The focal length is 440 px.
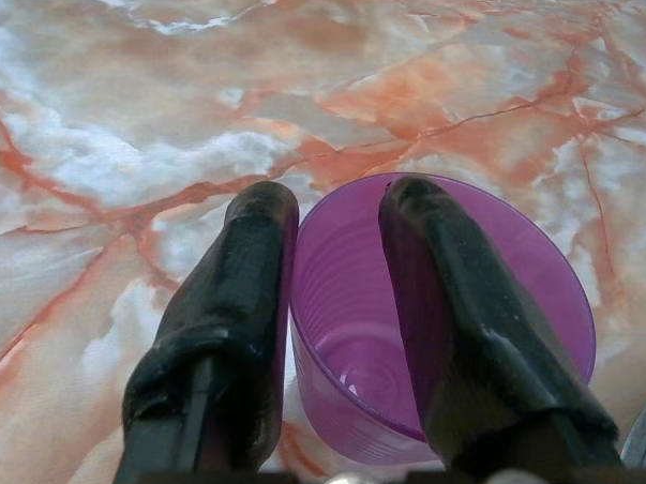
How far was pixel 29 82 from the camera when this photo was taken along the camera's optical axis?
272 mm

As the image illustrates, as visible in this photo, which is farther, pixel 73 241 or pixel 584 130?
pixel 584 130

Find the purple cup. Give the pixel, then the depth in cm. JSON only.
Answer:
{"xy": [350, 334], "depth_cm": 18.2}

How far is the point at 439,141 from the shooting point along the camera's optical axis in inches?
11.38

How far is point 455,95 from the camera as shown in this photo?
12.98 inches

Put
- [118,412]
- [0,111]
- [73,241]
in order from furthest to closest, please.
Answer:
[0,111] > [73,241] > [118,412]

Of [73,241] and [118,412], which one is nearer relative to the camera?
[118,412]

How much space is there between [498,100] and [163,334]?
335 mm

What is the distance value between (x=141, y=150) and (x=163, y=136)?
0.017m

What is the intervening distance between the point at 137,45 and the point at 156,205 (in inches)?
6.42

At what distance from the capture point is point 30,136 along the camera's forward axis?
24.3 centimetres

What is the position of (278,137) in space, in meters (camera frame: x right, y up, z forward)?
(-0.029, 0.065, 0.269)

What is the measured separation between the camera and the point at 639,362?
0.206 metres

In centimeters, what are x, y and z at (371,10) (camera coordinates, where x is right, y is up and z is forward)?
(4.5, 22.1, 40.7)

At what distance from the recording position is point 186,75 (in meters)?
0.299

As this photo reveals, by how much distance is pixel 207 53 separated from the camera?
0.320 m

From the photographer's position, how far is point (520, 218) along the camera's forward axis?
13.3 cm

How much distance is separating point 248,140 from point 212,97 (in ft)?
0.162
